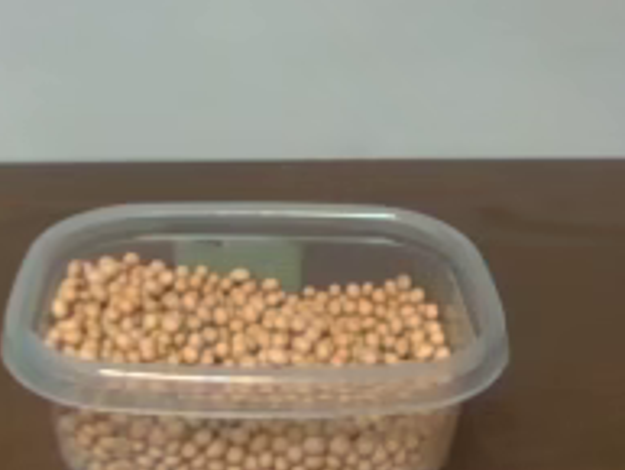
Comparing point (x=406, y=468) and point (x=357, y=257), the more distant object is point (x=357, y=257).
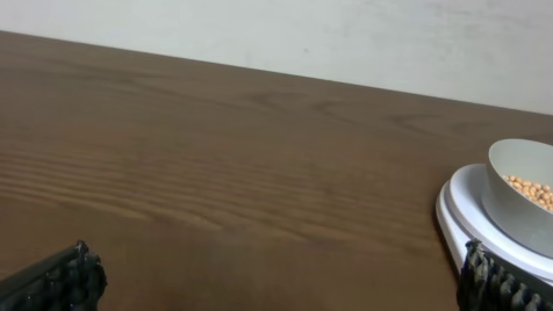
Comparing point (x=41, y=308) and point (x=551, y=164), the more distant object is point (x=551, y=164).
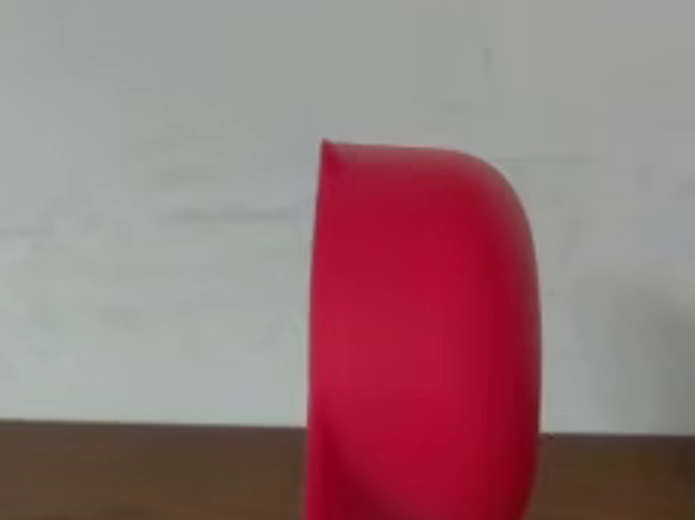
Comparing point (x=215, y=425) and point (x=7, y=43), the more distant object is point (x=215, y=425).
